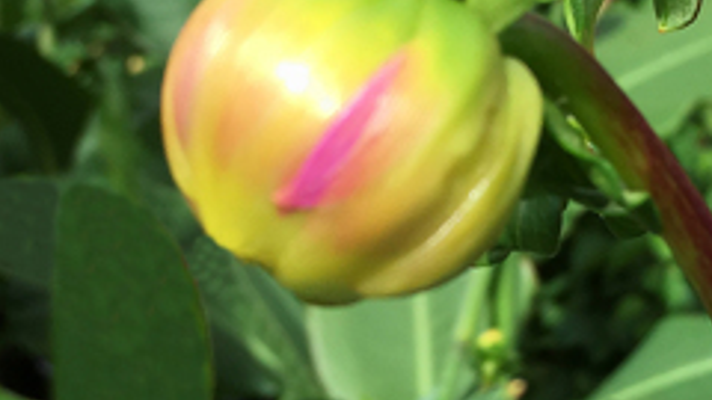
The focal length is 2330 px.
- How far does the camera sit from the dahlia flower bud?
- 8.2 inches.
